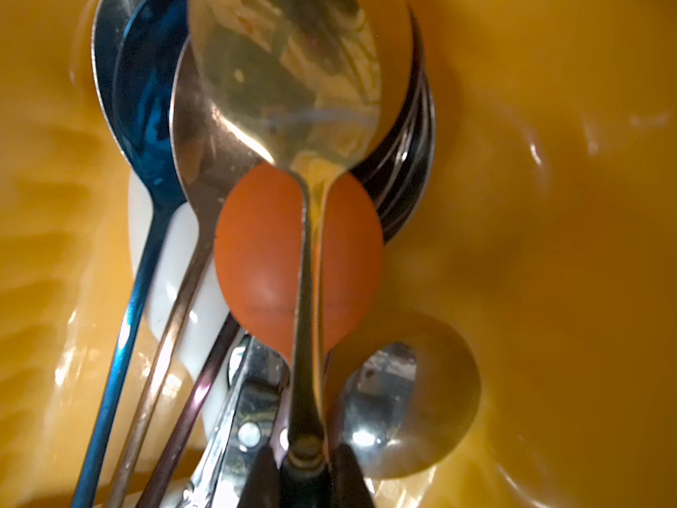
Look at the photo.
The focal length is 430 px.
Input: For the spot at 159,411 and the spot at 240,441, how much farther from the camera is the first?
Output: 21 mm
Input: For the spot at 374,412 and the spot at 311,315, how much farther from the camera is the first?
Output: 33 mm
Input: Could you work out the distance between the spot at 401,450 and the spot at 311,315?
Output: 57 mm
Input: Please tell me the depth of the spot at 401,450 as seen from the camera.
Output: 123 mm
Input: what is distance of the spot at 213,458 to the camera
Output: 123 mm
